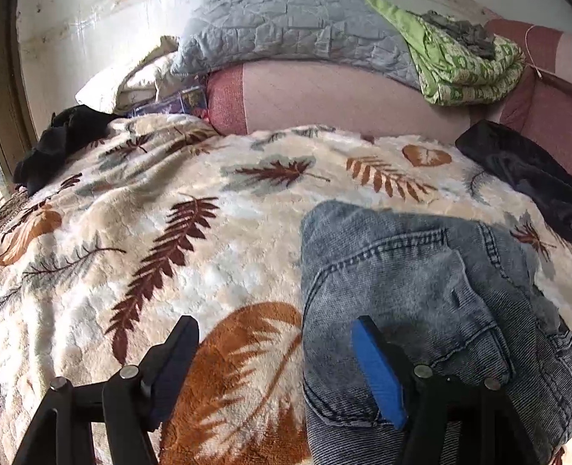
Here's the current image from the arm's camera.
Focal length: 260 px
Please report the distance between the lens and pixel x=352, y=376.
The camera is separated from pixel x=352, y=376 by 12.5 cm.
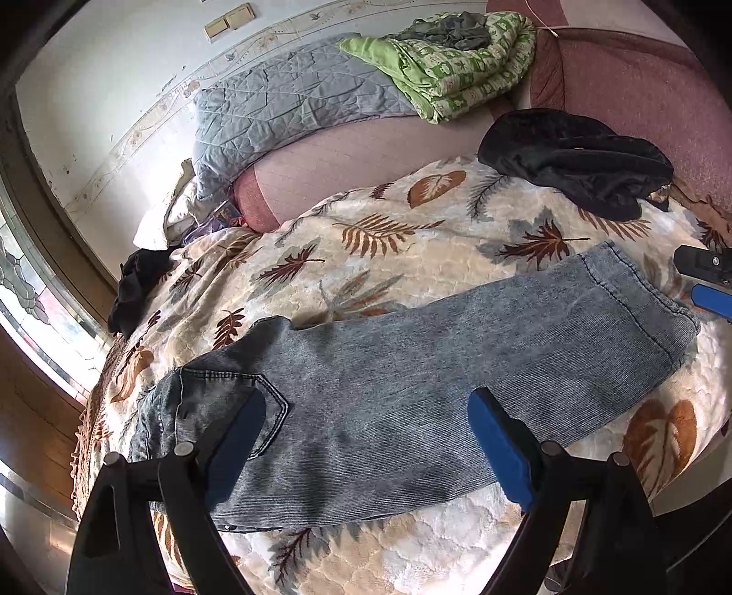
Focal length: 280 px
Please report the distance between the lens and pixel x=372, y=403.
The camera is separated from pixel x=372, y=403 by 23.3 cm.
